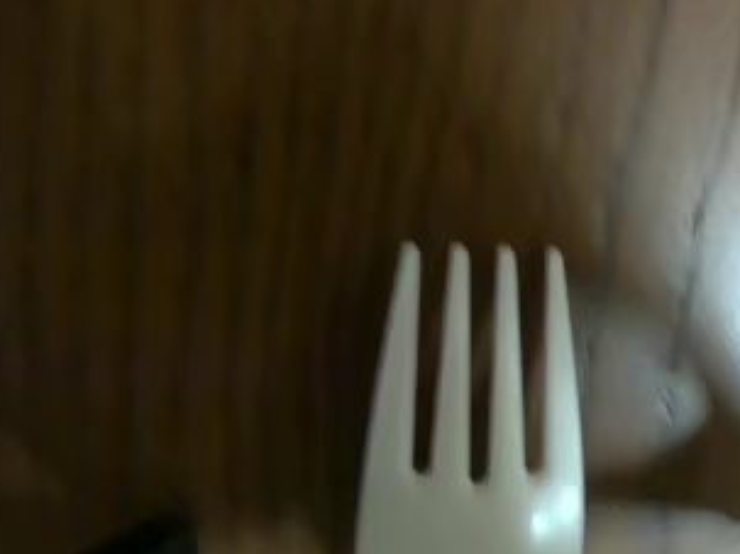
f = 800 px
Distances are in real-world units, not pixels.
Q1. Length of the straight line joining pixel (x=450, y=528) and pixel (x=45, y=269)?
A1. 5.0 cm.

Q2. Length of the straight line joining pixel (x=428, y=374) and pixel (x=438, y=320)?
A2. 0.6 cm.

Q3. Length of the straight line joining pixel (x=94, y=176) and pixel (x=729, y=198)?
A3. 6.5 cm.

Q4. Give me the range from the camera to pixel (x=94, y=176).
A4. 8.3 cm.

